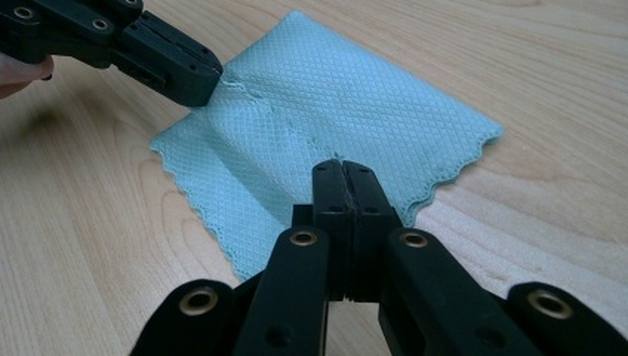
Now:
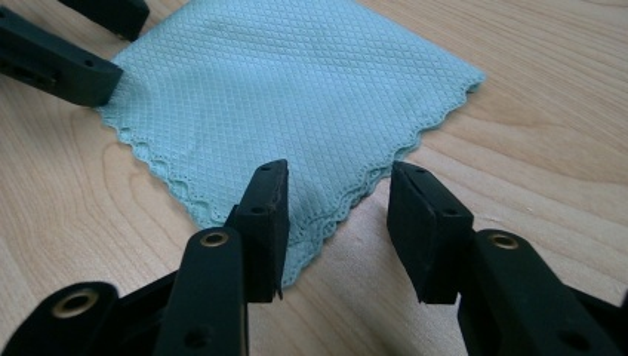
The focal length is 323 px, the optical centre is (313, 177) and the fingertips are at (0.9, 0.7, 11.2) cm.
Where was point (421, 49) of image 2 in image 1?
[440, 104]
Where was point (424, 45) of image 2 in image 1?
[443, 99]
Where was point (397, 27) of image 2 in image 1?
[418, 82]
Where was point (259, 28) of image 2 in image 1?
[293, 83]
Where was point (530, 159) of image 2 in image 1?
[546, 216]
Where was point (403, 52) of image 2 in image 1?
[423, 107]
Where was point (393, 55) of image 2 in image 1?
[412, 109]
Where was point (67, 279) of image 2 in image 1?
[133, 309]
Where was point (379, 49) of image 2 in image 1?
[400, 104]
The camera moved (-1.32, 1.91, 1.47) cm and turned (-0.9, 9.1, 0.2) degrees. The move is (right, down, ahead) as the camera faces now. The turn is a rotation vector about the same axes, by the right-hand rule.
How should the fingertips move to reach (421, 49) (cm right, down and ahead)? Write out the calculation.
Same point in image 1: (440, 104)
Lens distortion: small
With the camera's turn undone = (440, 104) rotated by (0.9, -9.1, -0.2) degrees = (384, 102)
Disparity in y = 102 - 49 = 53 px
Pixels from centre = 102 - 177 = -75 px
Depth = (focal length * move down - pixels from centre * move ahead) / disparity = (323 * 1.91 - (-75) * 1.47) / 53 = (616.93 - (-110.25)) / 53 = 727.18 / 53 = 13.7 cm
Right of the camera = (x - centre x) * depth / focal length = (421 - 313) * 13.7 / 323 = 4.6 cm
Down from the camera = (y - centre y) * depth / focal length = (49 - 177) * 13.7 / 323 = -5.4 cm
From the fingertips = (right, down, depth) - fingertips = (4.6, -5.4, 13.7) - (0.9, 0.7, 11.2) = (3.7, -6.1, 2.5) cm
Between the fingers? no
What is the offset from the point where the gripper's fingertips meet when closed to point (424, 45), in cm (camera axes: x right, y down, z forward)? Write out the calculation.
Same point in image 1: (443, 99)
Lens distortion: small
With the camera's turn undone = (443, 99) rotated by (0.9, -9.1, -0.2) degrees = (387, 97)
Disparity in y = 97 - 45 = 52 px
Pixels from centre = 97 - 177 = -80 px
Depth = (focal length * move down - pixels from centre * move ahead) / disparity = (323 * 1.91 - (-80) * 1.47) / 52 = (616.93 - (-117.6)) / 52 = 734.53 / 52 = 14.1 cm
Right of the camera = (x - centre x) * depth / focal length = (424 - 313) * 14.1 / 323 = 4.8 cm
Down from the camera = (y - centre y) * depth / focal length = (45 - 177) * 14.1 / 323 = -5.8 cm
From the fingertips = (right, down, depth) - fingertips = (4.8, -5.8, 14.1) - (0.9, 0.7, 11.2) = (3.9, -6.5, 2.9) cm
Between the fingers? no
